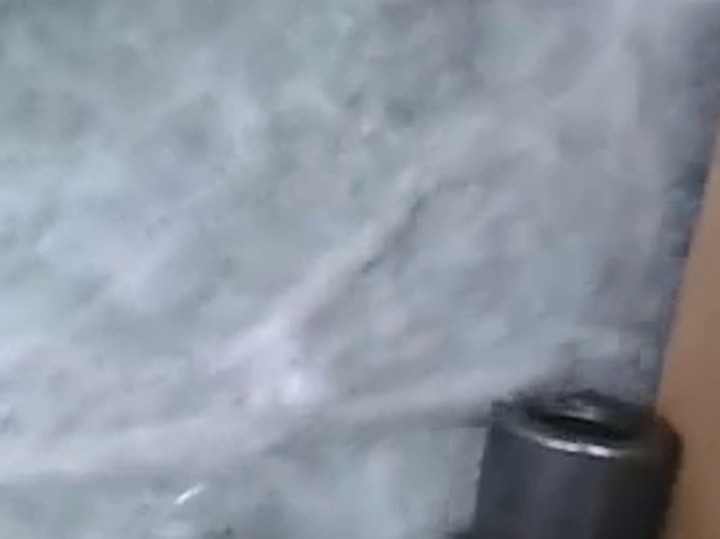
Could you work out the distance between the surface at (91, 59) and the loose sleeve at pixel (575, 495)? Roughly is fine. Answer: Roughly 6 centimetres in a straight line.
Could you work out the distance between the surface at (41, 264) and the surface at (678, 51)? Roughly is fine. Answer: Roughly 7 centimetres in a straight line.
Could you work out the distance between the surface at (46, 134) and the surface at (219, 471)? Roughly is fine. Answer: Roughly 4 centimetres in a straight line.
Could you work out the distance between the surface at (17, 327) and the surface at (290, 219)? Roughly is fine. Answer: Roughly 3 centimetres in a straight line.
